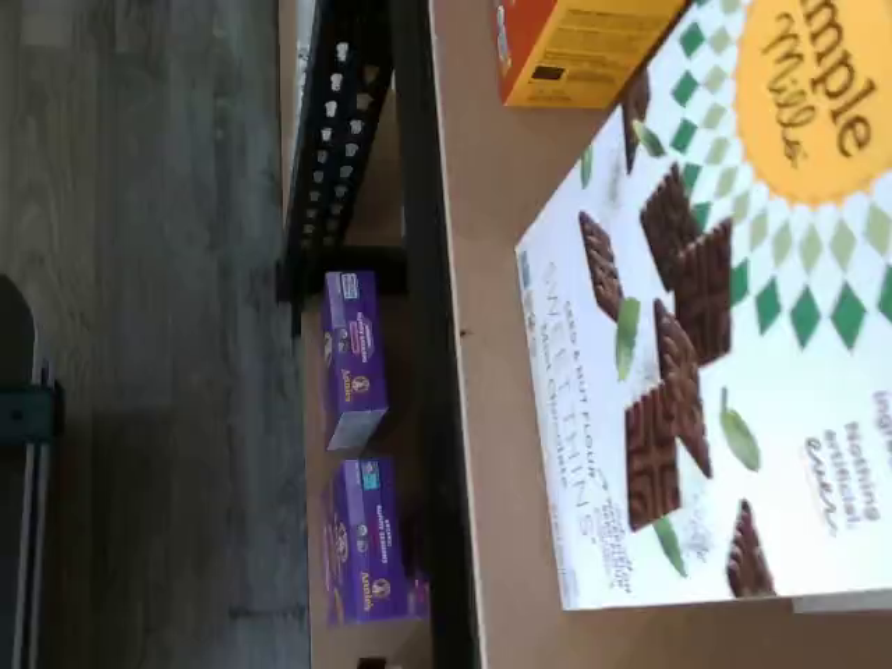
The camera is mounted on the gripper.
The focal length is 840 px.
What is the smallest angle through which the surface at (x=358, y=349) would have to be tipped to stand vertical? about 85 deg
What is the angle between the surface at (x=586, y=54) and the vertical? about 0 deg
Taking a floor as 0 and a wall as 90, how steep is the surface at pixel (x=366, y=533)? about 1 deg
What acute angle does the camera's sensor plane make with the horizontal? about 23 deg
